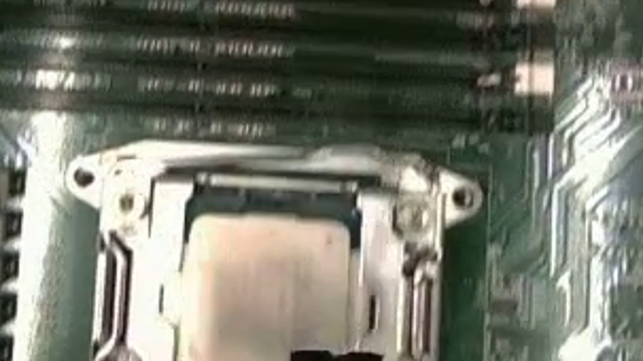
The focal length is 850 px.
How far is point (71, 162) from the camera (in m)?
0.21
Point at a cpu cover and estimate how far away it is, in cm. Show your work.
Position in the image: (414, 281)
Opposite edges: (95, 294), (437, 306)
Apparent size = sqrt((437 - 95)^2 + (306 - 294)^2) = 342 px
Actual size ≈ 8.1 cm
Depth = focal length * actual size / apparent size = 850 * 8.1 / 342 = 20.1 cm
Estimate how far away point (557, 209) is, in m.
0.21
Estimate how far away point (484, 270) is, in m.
0.21
